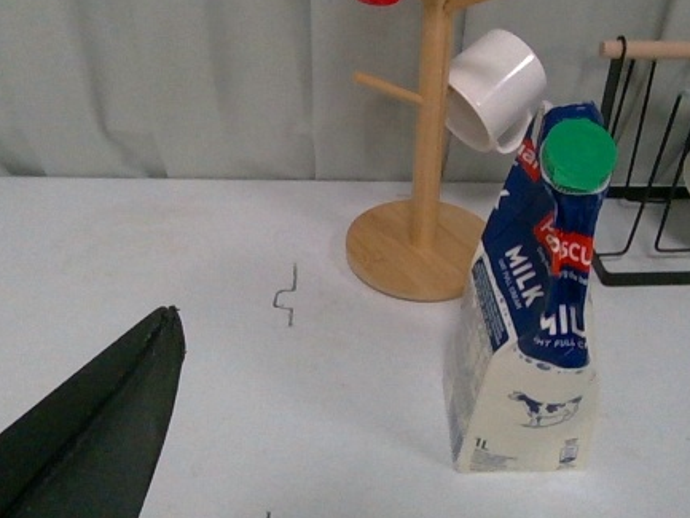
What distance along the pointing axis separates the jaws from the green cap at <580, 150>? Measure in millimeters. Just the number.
162
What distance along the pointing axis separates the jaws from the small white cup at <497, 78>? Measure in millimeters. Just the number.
358
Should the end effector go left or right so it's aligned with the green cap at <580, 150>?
right
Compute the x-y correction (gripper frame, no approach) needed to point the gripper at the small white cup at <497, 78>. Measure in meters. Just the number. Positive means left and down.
(-0.08, 0.10)
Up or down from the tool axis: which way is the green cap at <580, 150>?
down
